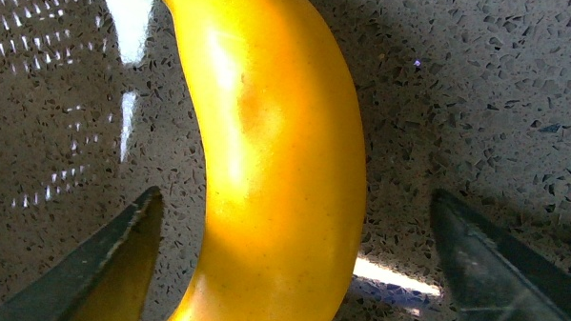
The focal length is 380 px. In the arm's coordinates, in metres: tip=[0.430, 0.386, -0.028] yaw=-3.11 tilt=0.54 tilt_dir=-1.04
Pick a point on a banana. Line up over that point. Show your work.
Banana: at (271, 86)
Where the gripper would land: (295, 198)
Gap right in the image ~ -0.002 m
Gap up in the image ~ 0.029 m
Image right, in the arm's axes = (cos(yaw), sin(yaw)) = (cos(-3.11), sin(-3.11)) = (-1.000, -0.032)
Image up, in the arm's axes = (-sin(yaw), cos(yaw)) = (0.032, -1.000)
Move = gap right * image right + gap up * image up = -0.002 * (-1.000, -0.032) + 0.029 * (0.032, -1.000) = (0.003, -0.029) m
Goal = tip + move = (0.430, 0.386) + (0.003, -0.029) = (0.433, 0.357) m
Distance to move = sqrt(0.003**2 + (-0.029)**2) = 0.029 m
Lined up before moving (within 0.02 m)? 0.029 >= 0.02, so no
